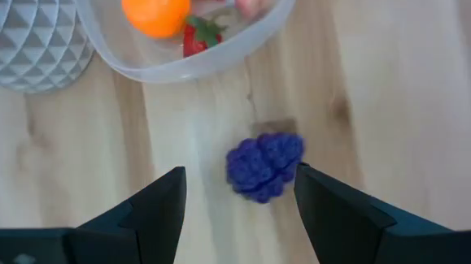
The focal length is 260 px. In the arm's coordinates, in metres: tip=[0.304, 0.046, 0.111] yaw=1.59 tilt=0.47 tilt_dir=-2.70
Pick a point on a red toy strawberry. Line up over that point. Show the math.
Red toy strawberry: at (203, 37)
Where the gripper would land: (251, 166)
Error right in the picture ≈ -0.035 m
Error up in the picture ≈ 0.098 m
Picture right, in the arm's axes = (cos(yaw), sin(yaw)) = (cos(1.59), sin(1.59)) = (-0.019, 1.000)
Picture up, in the arm's axes = (-sin(yaw), cos(yaw)) = (-1.000, -0.019)
Move = error right × picture right + error up × picture up = -0.035 × (-0.019, 1.000) + 0.098 × (-1.000, -0.019) = (-0.097, -0.037) m
Goal = tip + move = (0.304, 0.046) + (-0.097, -0.037) = (0.207, 0.009) m
Distance to move = √((-0.097)² + (-0.037)²) = 0.104 m
Lined up before the move (within 0.02 m)? 0.104 ≥ 0.02, so no
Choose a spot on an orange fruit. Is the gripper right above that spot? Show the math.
Orange fruit: at (156, 3)
Where the gripper would land: (251, 166)
Error right in the picture ≈ -0.067 m
Error up in the picture ≈ 0.118 m
Picture right, in the arm's axes = (cos(yaw), sin(yaw)) = (cos(1.59), sin(1.59)) = (-0.019, 1.000)
Picture up, in the arm's axes = (-sin(yaw), cos(yaw)) = (-1.000, -0.019)
Move = error right × picture right + error up × picture up = -0.067 × (-0.019, 1.000) + 0.118 × (-1.000, -0.019) = (-0.117, -0.069) m
Goal = tip + move = (0.304, 0.046) + (-0.117, -0.069) = (0.187, -0.023) m
Distance to move = √((-0.117)² + (-0.069)²) = 0.136 m
Lined up (within 0.02 m)? 0.136 ≥ 0.02, so no
